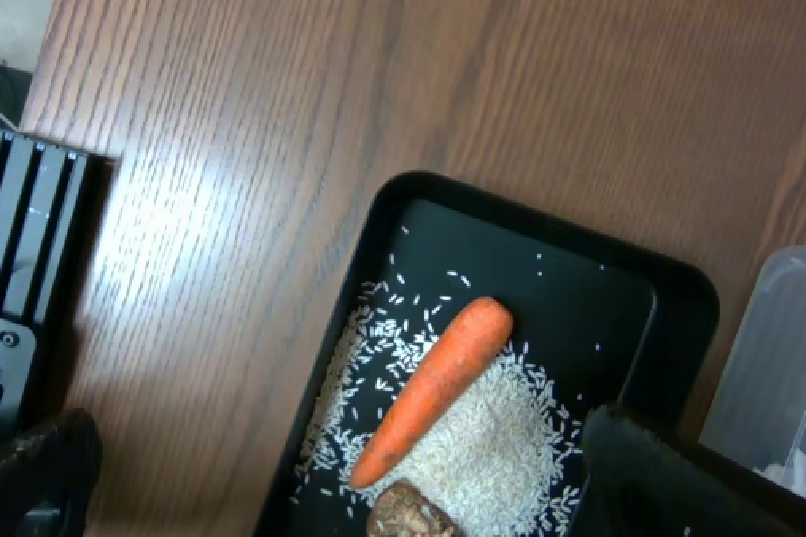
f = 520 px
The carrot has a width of 26 mm.
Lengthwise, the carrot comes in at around 133 mm.
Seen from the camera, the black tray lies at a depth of 298 mm.
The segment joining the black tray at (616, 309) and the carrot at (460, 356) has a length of 100 mm.
